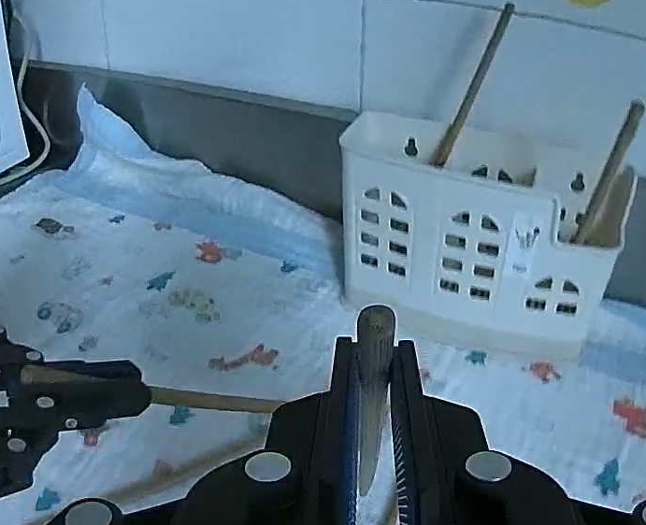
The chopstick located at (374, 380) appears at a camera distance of 12.5 cm.
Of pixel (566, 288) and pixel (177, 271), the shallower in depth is pixel (566, 288).
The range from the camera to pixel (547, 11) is 36.9 cm.
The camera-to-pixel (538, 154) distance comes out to 37.1 cm.
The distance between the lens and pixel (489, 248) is 35.7 cm.
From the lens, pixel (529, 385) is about 38.1 cm away.
